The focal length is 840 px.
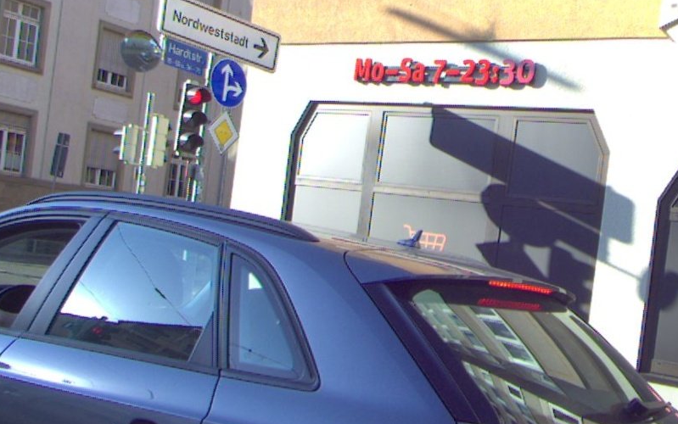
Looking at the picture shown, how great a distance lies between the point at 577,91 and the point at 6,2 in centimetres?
2297

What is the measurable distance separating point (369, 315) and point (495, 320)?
50 centimetres

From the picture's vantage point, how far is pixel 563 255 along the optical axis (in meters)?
9.79

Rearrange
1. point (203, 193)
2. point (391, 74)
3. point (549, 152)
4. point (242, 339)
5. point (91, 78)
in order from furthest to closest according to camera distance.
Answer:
point (203, 193)
point (91, 78)
point (391, 74)
point (549, 152)
point (242, 339)

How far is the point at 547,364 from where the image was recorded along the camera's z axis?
2.40 metres

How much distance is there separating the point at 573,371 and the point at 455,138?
8.57 metres

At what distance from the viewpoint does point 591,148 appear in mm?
9691

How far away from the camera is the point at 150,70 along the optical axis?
10.3 meters

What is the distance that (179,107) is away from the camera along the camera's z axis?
109ft

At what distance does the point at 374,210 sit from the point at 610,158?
11.4 feet

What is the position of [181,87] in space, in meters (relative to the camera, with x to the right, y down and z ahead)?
(-5.73, -4.45, 33.23)

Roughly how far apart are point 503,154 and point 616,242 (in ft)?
6.15

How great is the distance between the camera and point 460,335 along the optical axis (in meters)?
3.11

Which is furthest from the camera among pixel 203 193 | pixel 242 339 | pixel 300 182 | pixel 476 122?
pixel 203 193

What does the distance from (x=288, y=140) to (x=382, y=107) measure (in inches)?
66.4

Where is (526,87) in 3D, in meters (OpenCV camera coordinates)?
(2.33, -1.48, 10.25)

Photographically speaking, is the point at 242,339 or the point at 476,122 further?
the point at 476,122

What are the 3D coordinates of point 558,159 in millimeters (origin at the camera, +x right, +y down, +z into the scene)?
(2672, -631, 9920)

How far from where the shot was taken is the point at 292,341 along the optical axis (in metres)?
3.35

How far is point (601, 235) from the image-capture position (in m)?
9.44

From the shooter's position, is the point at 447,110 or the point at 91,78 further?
the point at 91,78

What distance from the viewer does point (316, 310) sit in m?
2.13

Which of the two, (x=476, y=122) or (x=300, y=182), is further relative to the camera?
(x=300, y=182)
